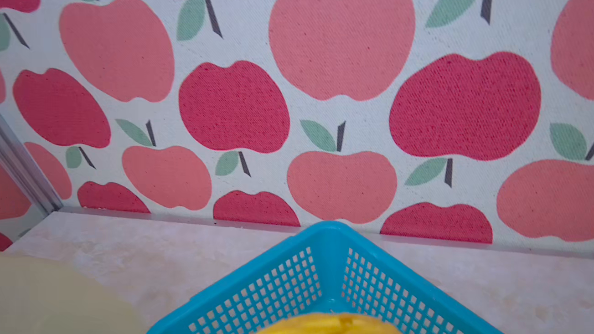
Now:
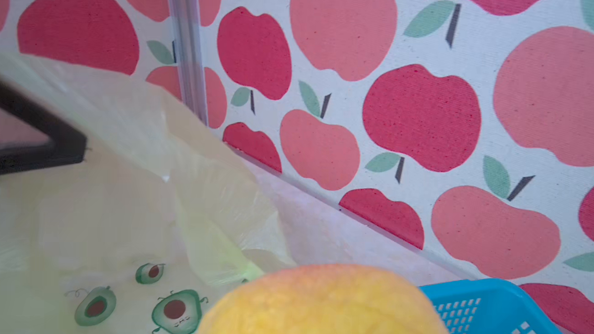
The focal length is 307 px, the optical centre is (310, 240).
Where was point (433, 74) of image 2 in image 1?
[221, 66]
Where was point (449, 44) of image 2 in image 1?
[219, 34]
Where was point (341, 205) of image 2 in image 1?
[215, 218]
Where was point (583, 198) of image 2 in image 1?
[389, 124]
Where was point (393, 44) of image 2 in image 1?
[175, 52]
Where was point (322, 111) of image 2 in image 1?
[152, 139]
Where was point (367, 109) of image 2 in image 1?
[187, 120]
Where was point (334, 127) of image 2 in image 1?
[170, 150]
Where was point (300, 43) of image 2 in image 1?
[96, 84]
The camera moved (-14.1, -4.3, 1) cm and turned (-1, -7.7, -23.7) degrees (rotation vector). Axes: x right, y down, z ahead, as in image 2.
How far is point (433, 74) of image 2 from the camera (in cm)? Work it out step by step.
Same point in image 1: (221, 66)
Lens distortion: small, but non-square pixels can throw off triangulation
Estimated depth ≈ 44.3 cm
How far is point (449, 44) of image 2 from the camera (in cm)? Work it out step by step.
Same point in image 1: (219, 34)
Lens distortion: small, but non-square pixels can throw off triangulation
Estimated depth ≈ 41.6 cm
